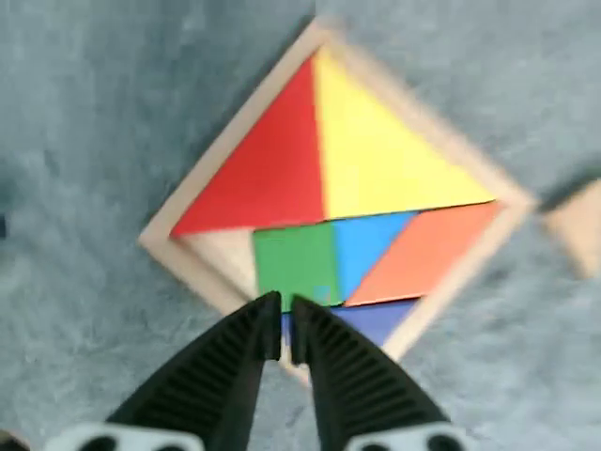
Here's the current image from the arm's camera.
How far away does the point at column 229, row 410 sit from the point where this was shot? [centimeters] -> About 8.3 cm.
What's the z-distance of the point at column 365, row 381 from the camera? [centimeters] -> Estimated at 9.2 cm.
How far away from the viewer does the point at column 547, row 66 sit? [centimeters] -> Depth: 18.1 cm.
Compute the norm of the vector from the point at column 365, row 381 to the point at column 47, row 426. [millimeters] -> approx 185 mm
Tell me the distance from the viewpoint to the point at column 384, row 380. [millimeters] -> Depth: 92 mm.
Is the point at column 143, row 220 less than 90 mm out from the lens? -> Nope.
